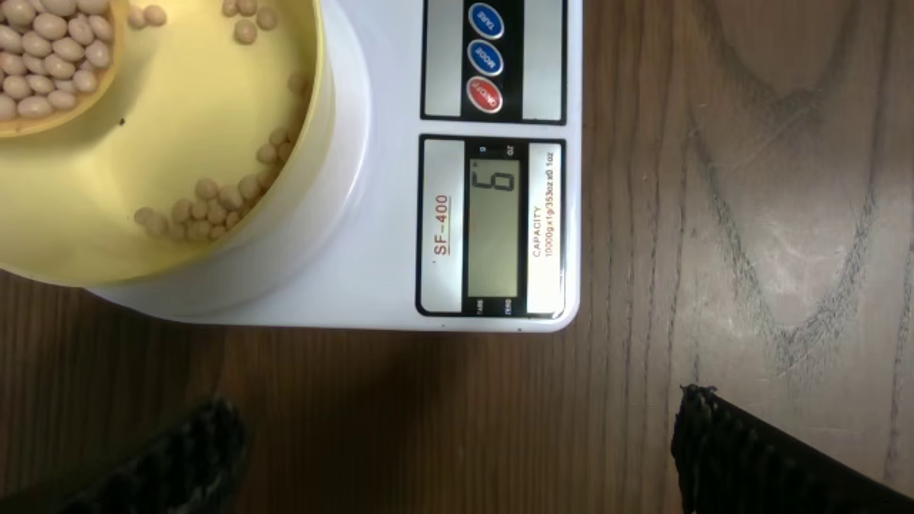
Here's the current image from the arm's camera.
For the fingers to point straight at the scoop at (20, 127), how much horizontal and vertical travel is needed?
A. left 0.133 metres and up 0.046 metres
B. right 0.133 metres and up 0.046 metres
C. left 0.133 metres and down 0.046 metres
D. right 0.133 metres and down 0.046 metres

A. left 0.133 metres and up 0.046 metres

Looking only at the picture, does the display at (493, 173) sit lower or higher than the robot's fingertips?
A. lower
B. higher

B. higher

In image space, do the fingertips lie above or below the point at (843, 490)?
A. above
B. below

A. above

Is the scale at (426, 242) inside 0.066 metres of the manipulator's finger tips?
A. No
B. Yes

A. No

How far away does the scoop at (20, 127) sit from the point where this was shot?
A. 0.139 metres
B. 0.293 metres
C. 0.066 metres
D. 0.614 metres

A. 0.139 metres

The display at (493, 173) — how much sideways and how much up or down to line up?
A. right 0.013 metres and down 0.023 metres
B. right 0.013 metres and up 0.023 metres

B. right 0.013 metres and up 0.023 metres

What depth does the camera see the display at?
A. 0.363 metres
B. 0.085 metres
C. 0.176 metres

C. 0.176 metres

